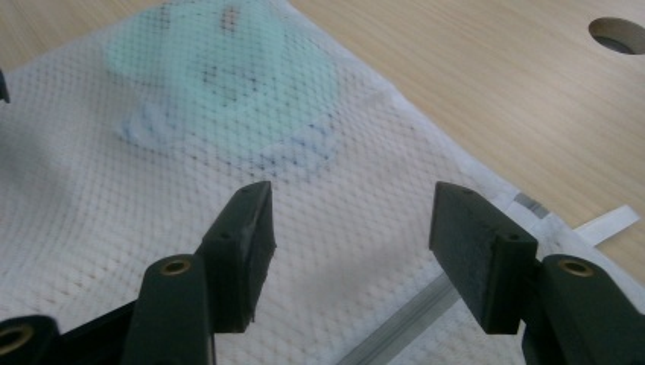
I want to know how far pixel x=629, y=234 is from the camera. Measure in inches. 7.1
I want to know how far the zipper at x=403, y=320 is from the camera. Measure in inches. 6.3
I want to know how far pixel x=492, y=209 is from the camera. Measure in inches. 3.3
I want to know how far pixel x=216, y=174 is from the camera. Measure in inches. 7.8
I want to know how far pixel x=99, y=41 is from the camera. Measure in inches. 10.5
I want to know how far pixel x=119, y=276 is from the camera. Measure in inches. 6.8
